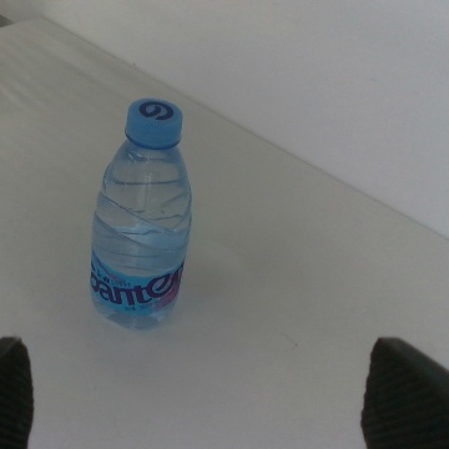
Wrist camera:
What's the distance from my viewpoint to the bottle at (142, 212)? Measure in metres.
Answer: It's about 0.334 metres away.
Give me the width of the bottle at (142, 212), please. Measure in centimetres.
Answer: 5.9 centimetres or so.
